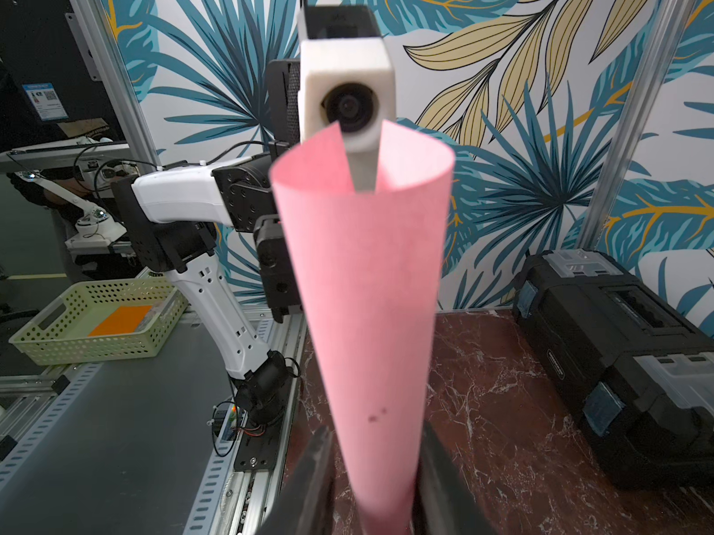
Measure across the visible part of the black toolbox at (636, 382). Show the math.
True span ≈ 25.5 cm
Endpoints: (588, 442), (687, 321)
Span in the image = √((687 - 588)² + (442 - 321)²) = 156 px
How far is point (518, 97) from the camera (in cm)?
60.1
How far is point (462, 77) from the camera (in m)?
0.58
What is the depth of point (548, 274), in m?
0.64
